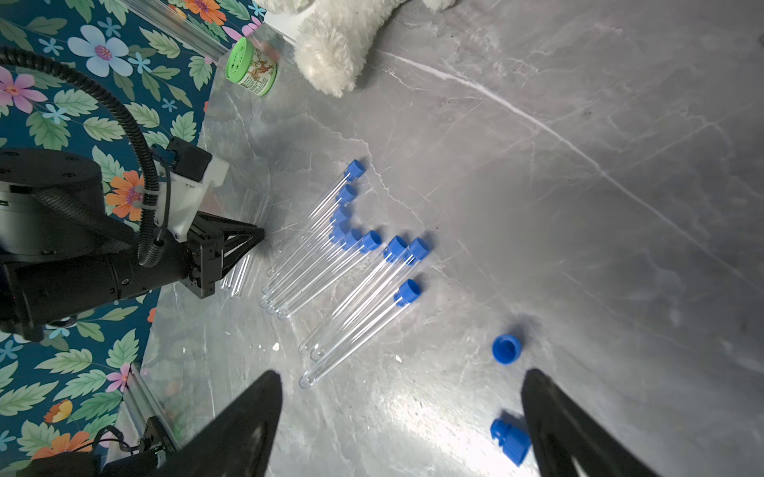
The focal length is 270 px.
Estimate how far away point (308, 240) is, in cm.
31.6
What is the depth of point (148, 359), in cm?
56.3
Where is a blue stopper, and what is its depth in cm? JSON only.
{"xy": [408, 291], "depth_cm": 20.7}
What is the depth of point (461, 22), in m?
0.245
